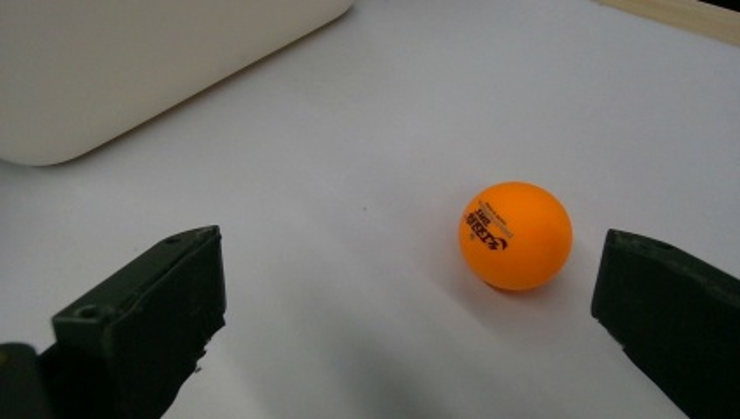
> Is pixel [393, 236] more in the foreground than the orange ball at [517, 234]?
nope
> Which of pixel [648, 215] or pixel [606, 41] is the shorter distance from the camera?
pixel [648, 215]
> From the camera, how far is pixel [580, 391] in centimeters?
12.8 cm
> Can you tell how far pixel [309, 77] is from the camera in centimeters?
23.6 cm
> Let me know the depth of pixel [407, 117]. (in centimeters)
21.0 cm
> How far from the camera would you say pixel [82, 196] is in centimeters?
19.1 cm
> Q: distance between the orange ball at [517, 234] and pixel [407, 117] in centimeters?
10.7 cm
